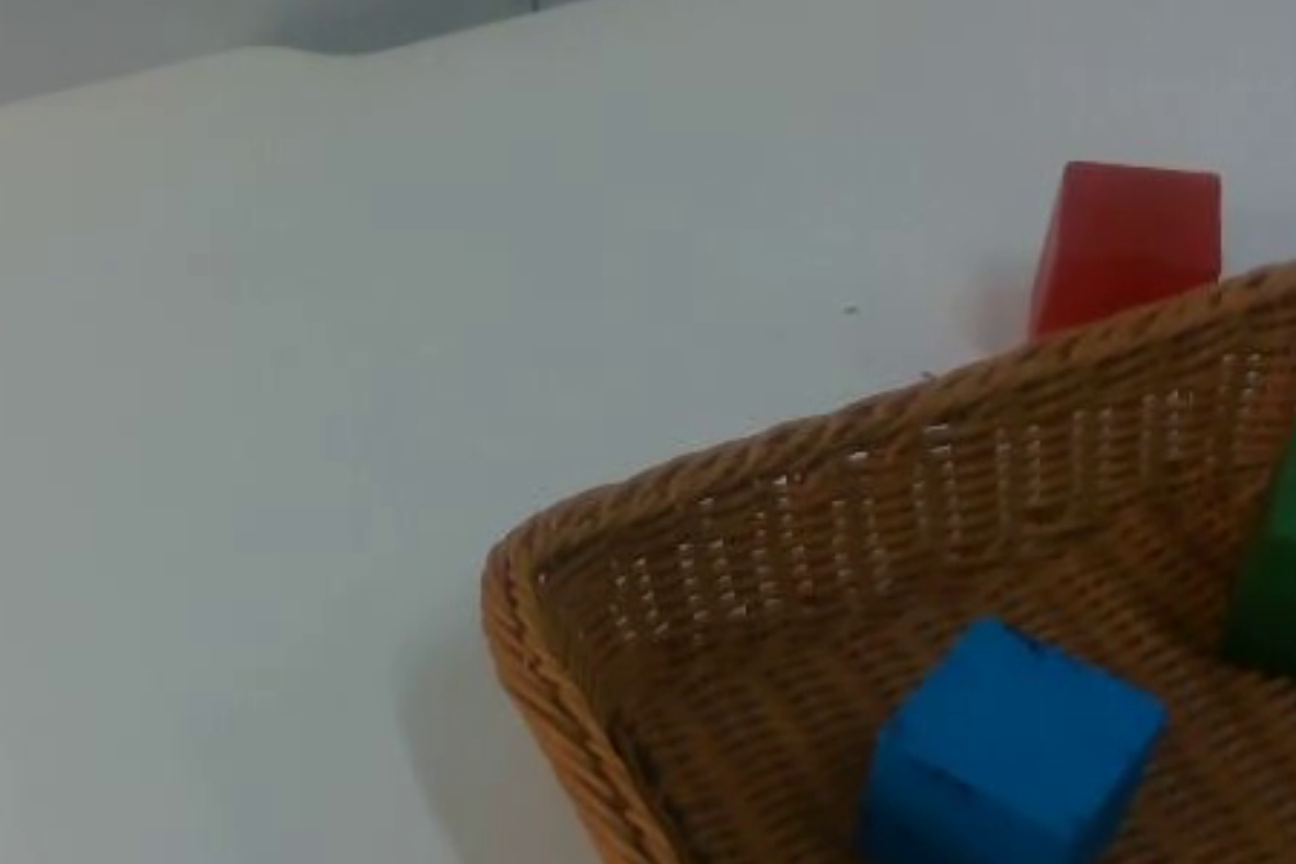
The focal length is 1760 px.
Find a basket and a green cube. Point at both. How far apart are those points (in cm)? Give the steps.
Basket: pixel (715, 623), depth ≈ 49.7 cm
Green cube: pixel (1285, 609), depth ≈ 46.7 cm
Gap in the image plane ≈ 14.4 cm
Depth gap = 49.7 − 46.7 = 3.0 cm
Distance = √(gap in the image plane² + depth gap²) = √(14.4² + 3.0²) = 14.7 cm
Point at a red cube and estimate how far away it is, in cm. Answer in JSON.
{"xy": [1130, 240], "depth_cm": 55.1}
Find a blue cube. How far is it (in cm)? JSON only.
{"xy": [1003, 781], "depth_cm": 40.9}
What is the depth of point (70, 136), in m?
0.718
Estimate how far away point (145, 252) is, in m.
0.665
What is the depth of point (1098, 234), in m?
0.555
